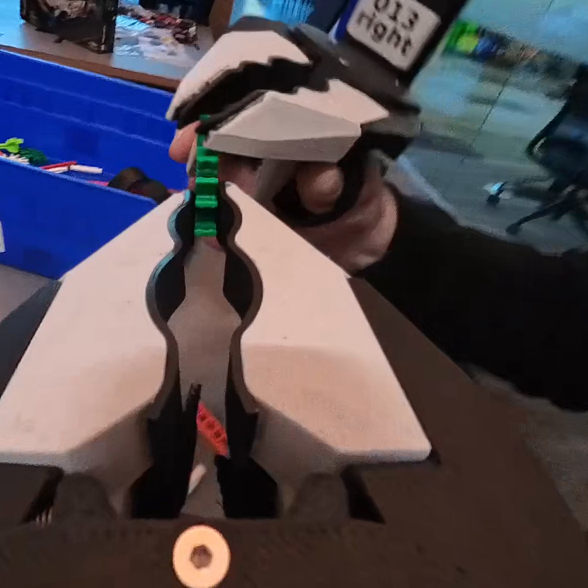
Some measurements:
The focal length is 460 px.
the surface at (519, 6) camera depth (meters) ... 2.455
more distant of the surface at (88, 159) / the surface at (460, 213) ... surface at (460, 213)
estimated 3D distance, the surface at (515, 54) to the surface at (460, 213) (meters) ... 1.257
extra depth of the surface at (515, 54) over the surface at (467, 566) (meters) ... 3.138
